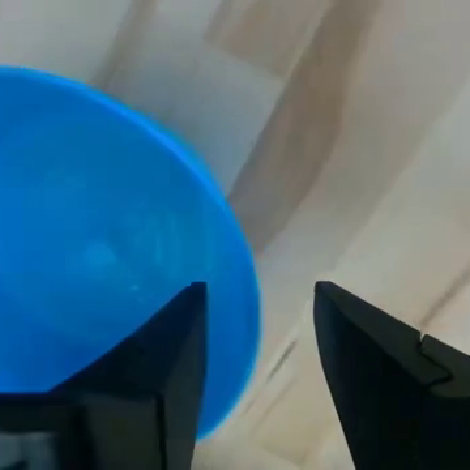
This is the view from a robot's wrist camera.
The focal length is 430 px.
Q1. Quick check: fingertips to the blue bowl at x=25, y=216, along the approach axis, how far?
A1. roughly 44 mm

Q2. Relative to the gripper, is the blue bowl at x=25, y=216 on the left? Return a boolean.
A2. true

